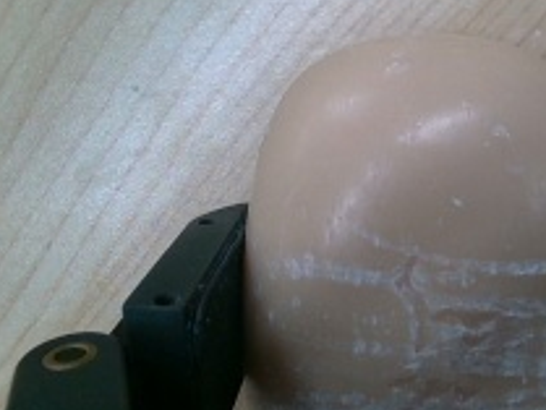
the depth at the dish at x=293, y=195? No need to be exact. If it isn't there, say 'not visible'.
not visible
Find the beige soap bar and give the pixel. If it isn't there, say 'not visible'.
x=432, y=278
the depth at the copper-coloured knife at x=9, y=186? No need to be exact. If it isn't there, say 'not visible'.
not visible
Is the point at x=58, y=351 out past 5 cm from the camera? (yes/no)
yes
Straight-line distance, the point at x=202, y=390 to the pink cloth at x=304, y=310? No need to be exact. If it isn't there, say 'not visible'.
not visible
